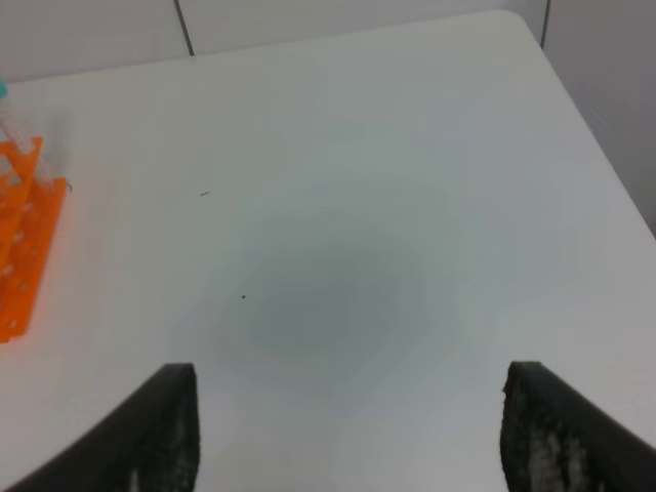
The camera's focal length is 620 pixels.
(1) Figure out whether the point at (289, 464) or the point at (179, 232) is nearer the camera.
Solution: the point at (289, 464)
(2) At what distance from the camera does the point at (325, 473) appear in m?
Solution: 0.369 m
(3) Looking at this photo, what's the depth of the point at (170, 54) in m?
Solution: 0.664 m
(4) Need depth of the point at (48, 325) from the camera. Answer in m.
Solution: 0.465 m
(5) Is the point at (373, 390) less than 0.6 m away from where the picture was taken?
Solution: yes
